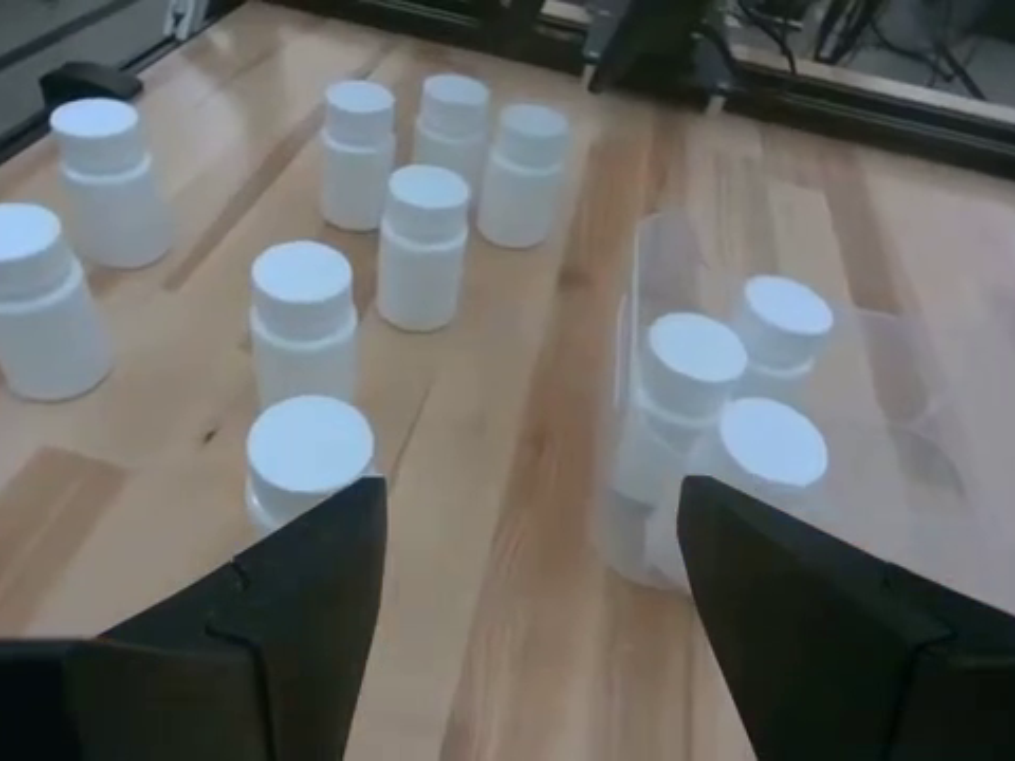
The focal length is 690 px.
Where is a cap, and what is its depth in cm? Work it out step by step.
Position in the image: (785, 318)
Opposite edges: (739, 309), (823, 337)
Size in pixels = √((823 − 739)² + (337 − 309)²) = 89 px
Physical size ≈ 3.2 cm
Depth = focal length × physical size ÷ size in pixels = 690 × 3.2 ÷ 89 = 24.8 cm
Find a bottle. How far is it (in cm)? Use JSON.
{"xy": [28, 297], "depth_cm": 24.3}
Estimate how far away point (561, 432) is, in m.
0.31
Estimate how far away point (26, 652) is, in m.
0.04
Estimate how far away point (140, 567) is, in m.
0.24
